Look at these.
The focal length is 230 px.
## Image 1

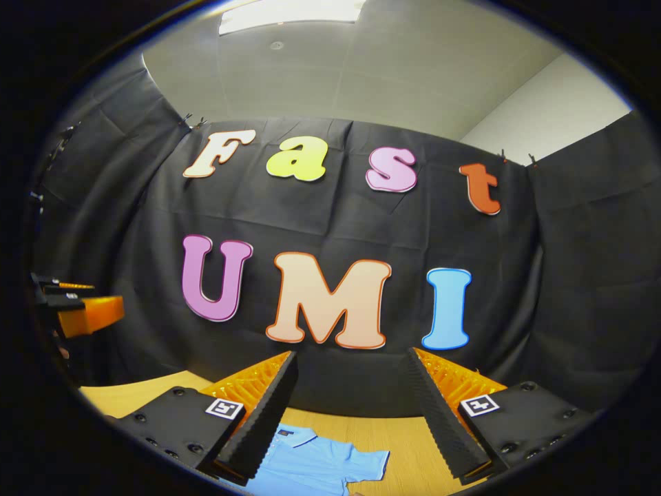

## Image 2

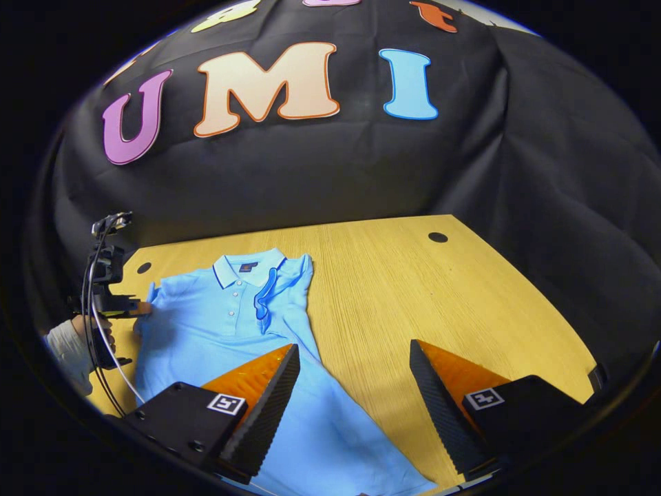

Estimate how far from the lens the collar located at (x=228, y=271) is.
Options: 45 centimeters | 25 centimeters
45 centimeters

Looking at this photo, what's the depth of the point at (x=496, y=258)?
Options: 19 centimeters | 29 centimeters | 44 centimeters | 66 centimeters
44 centimeters

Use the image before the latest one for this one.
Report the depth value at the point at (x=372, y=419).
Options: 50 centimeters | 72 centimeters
50 centimeters

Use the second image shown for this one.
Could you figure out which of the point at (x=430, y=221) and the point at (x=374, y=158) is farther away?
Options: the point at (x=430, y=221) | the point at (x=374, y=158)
the point at (x=430, y=221)

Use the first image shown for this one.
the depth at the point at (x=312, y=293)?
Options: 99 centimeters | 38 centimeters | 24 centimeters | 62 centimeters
62 centimeters

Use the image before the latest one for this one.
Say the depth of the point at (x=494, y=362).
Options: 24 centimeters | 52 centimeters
52 centimeters

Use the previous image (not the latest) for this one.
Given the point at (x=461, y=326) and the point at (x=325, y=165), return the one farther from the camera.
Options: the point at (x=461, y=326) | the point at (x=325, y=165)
the point at (x=325, y=165)

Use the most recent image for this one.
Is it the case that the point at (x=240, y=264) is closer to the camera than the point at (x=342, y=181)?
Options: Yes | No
Yes

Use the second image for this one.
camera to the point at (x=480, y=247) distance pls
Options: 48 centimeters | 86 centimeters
48 centimeters

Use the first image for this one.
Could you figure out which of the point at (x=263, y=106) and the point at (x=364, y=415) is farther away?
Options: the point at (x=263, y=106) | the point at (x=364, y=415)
the point at (x=263, y=106)

